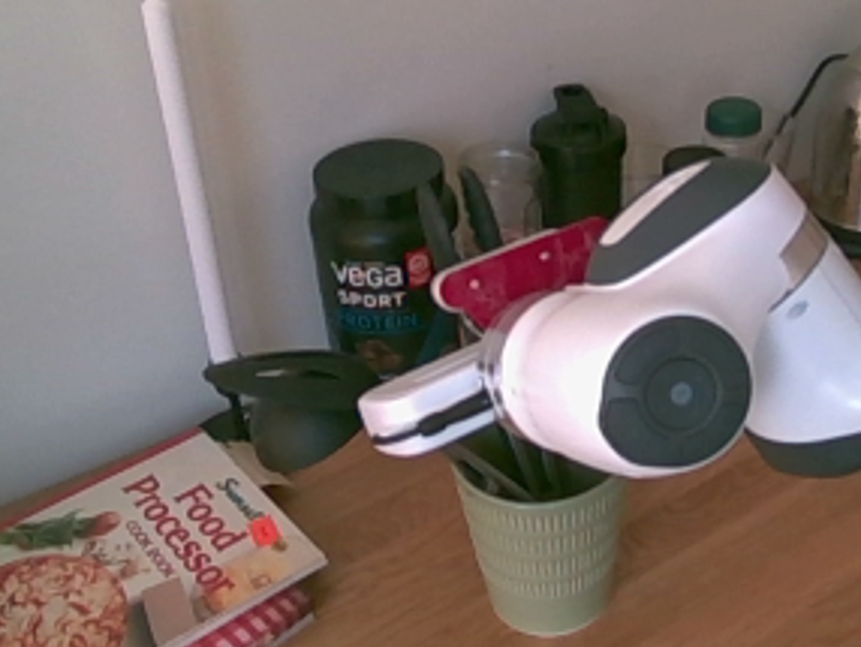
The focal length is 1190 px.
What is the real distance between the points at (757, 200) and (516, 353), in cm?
14.9
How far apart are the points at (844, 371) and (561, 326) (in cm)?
14.3
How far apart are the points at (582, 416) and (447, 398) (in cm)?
14.9
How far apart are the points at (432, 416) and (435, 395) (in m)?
0.019
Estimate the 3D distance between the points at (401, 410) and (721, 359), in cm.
21.4
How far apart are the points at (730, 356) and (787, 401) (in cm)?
8.1
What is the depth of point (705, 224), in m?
0.574
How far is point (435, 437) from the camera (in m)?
0.663
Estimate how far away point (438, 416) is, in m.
0.648
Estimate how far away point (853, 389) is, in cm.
59.2
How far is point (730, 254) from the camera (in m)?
0.565
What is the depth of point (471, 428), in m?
0.671
